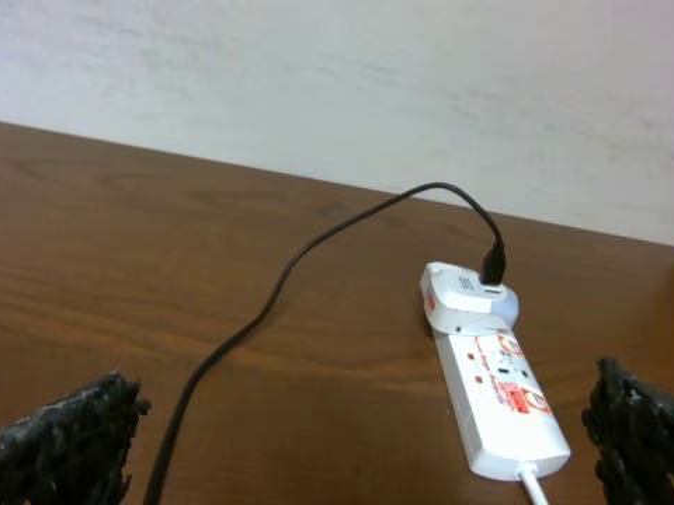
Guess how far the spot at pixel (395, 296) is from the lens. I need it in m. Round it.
~0.41 meters
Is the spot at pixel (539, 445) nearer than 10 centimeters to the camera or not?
no
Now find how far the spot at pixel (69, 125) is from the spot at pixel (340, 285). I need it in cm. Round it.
~42 centimeters
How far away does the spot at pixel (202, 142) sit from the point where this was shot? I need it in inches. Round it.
~23 inches
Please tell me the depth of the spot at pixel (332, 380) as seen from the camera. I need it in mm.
~316 millimeters
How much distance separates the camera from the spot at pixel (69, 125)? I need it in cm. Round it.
~57 centimeters
